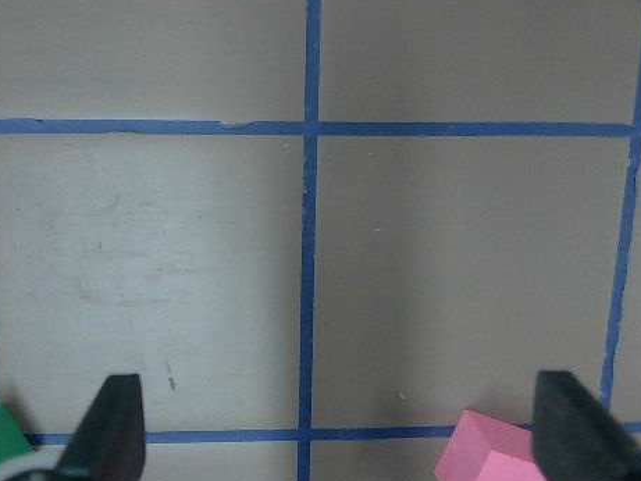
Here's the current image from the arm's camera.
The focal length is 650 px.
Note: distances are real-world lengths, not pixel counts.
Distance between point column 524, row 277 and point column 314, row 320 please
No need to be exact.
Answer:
161 millimetres
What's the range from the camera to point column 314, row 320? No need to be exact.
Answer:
488 millimetres
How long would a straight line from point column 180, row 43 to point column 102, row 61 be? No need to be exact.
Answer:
54 millimetres
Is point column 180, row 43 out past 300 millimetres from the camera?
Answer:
yes
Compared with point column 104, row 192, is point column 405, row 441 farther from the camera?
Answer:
yes
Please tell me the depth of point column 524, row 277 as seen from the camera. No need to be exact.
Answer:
497 millimetres
